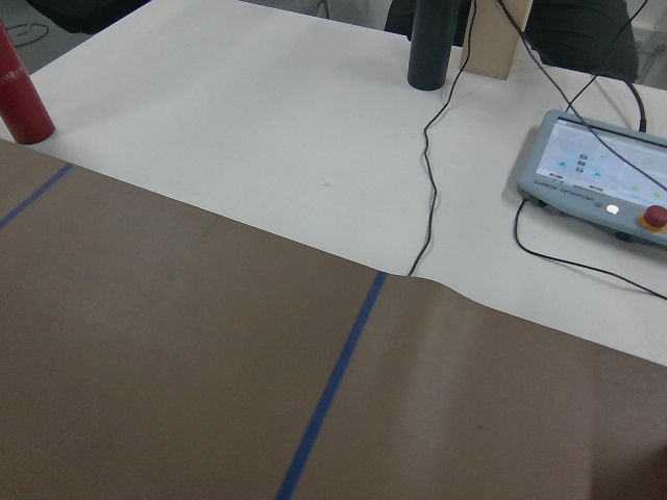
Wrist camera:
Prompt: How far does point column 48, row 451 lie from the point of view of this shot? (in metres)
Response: 0.366 metres from the camera.

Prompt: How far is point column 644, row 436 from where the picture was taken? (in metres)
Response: It's roughly 0.373 metres from the lens.

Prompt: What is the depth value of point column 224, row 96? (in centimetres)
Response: About 88.4 centimetres from the camera.

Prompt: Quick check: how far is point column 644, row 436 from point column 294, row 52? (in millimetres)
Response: I get 885 millimetres.

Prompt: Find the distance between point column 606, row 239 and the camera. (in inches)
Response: About 25.8 inches.

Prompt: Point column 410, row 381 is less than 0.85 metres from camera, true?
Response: yes

